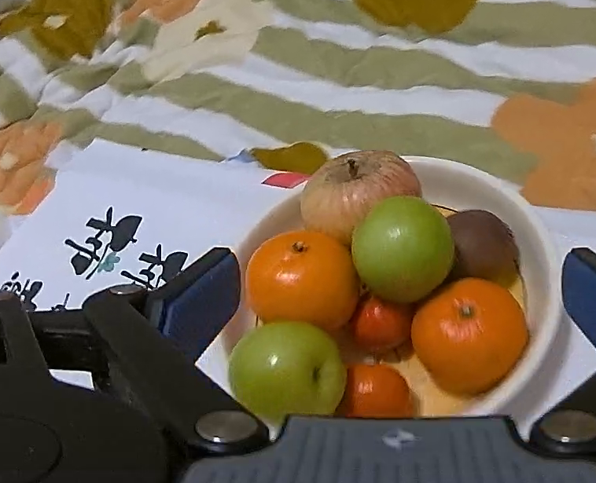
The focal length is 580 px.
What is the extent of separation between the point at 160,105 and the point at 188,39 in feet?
0.549

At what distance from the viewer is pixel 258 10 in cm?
98.1

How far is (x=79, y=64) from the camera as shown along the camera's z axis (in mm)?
1080

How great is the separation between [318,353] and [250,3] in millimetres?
884

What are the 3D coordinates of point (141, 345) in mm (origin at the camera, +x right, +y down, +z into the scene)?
(-23, 16, 84)

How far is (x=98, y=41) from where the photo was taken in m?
1.113

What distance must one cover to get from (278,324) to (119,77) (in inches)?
33.86

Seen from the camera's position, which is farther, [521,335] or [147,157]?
[147,157]

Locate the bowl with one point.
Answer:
[536, 254]

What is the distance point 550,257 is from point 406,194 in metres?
0.089

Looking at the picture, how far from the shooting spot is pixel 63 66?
1.075m

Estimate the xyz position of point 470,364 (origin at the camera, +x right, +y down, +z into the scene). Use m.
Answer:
(0.081, 0.062, 0.275)

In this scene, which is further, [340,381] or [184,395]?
[340,381]

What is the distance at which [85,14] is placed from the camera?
44.62 inches

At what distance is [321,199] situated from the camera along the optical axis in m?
0.337

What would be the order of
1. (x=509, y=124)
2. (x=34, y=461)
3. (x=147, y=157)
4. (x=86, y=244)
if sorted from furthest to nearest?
(x=509, y=124), (x=147, y=157), (x=86, y=244), (x=34, y=461)

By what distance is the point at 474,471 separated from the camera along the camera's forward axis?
0.055 meters

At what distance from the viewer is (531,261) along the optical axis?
31.7cm
